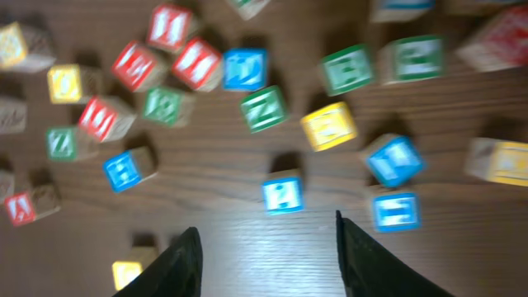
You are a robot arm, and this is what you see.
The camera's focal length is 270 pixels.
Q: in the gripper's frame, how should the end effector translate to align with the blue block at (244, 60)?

Move 14 mm left and 46 mm up.

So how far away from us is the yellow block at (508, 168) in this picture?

Depth: 192 mm.

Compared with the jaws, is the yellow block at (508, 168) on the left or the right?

Looks like right.

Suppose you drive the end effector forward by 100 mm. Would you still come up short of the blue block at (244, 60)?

yes

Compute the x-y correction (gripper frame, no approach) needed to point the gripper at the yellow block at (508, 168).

It's 179 mm right and 23 mm down in the gripper's frame.

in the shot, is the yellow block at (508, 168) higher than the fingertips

Yes.

